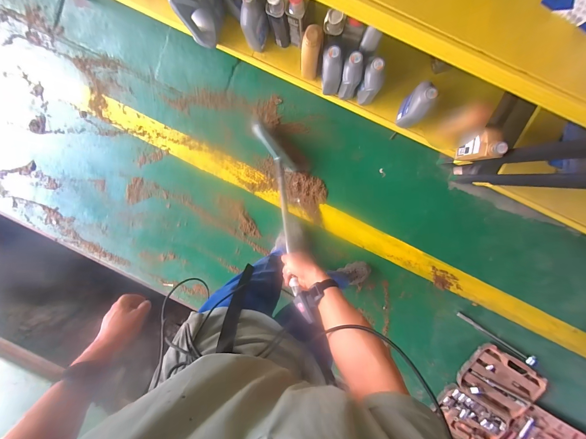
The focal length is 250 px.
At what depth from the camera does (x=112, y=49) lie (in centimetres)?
121.4

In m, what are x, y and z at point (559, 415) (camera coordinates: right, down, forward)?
(1.498, 1.103, 1.398)

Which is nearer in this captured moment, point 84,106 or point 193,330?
point 193,330

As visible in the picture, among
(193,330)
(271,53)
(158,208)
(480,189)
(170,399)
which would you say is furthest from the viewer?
(158,208)

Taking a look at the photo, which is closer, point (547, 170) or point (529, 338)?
point (547, 170)

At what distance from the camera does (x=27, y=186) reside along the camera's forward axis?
1322 millimetres

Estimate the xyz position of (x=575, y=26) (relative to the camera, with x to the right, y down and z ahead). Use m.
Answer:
(0.494, -0.336, 0.434)

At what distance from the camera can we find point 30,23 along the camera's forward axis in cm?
119.4

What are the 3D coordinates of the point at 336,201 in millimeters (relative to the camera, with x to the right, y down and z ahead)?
(231, -92, 1308)

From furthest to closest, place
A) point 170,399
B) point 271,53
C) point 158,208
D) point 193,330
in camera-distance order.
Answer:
point 158,208, point 271,53, point 193,330, point 170,399

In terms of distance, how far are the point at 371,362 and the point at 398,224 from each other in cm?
108.9

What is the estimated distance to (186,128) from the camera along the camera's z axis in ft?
4.13

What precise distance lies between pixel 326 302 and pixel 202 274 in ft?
3.50

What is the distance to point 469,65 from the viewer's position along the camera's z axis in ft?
1.58

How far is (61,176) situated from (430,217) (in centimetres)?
195.3

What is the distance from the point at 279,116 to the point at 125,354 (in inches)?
43.40

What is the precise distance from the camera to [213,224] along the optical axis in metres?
1.33

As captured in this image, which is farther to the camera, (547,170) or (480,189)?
(480,189)

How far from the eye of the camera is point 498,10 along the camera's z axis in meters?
0.45

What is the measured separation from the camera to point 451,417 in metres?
1.35

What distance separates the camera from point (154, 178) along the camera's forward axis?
1.29 m

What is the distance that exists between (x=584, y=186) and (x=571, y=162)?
0.945 feet

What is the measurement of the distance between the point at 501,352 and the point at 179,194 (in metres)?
1.87
